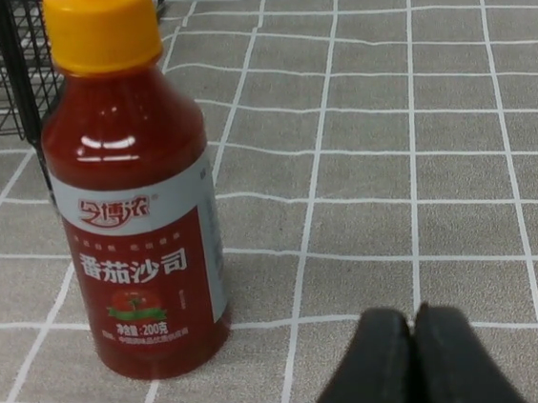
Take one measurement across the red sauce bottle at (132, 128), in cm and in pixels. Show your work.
Actual span ~ 5.1 cm
Endpoints: (43, 151), (200, 112)
Apparent span = sqrt((200 - 43)**2 + (151 - 112)**2) = 162 px
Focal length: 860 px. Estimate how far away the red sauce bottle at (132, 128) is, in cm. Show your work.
Depth = focal length * actual span / apparent span = 860 * 5.1 / 162 = 27.1 cm
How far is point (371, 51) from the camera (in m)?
0.535
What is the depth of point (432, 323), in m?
0.108
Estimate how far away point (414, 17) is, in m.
0.570
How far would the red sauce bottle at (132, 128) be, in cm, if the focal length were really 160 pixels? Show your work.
Depth = focal length * actual span / apparent span = 160 * 5.1 / 162 = 5.0 cm
